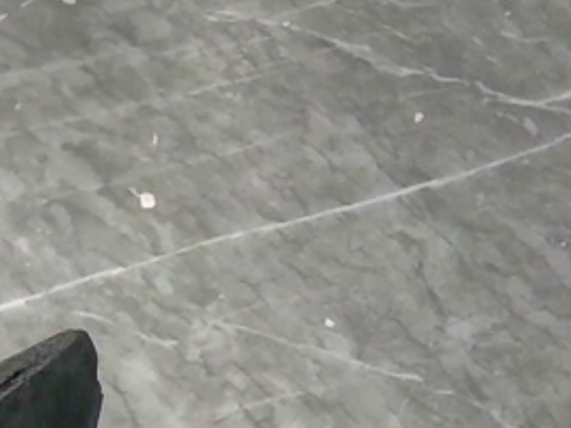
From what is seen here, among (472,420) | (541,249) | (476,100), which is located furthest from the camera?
(476,100)

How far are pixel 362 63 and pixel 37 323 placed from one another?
7.44 inches

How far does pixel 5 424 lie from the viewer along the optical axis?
0.369ft

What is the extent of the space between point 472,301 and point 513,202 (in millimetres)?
52

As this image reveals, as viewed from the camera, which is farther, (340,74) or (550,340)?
(340,74)

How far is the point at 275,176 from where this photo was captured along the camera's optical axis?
1.289 ft

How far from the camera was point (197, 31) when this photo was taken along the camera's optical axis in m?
0.418

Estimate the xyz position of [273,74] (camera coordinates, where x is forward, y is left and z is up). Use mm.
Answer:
(410, 5, 66)

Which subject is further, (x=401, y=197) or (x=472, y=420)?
(x=401, y=197)

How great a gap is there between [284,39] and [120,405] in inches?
7.31

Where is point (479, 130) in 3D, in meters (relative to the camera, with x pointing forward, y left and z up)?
(0.400, -0.092, 0.040)

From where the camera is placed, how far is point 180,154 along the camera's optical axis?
1.301ft

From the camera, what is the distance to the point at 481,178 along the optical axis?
39.2 centimetres

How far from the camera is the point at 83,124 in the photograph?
0.402 metres

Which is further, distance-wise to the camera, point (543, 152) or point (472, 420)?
point (543, 152)

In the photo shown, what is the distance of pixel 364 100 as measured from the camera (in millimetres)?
405

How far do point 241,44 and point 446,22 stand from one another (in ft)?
0.333

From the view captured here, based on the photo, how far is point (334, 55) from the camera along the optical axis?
413 mm

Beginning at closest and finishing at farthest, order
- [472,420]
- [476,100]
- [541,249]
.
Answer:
[472,420] → [541,249] → [476,100]

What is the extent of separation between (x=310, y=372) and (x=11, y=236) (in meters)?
0.143

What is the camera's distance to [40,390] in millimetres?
124

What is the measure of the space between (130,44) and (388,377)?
7.77 inches

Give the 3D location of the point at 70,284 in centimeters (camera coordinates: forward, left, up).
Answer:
(37.7, 9.2, -3.1)
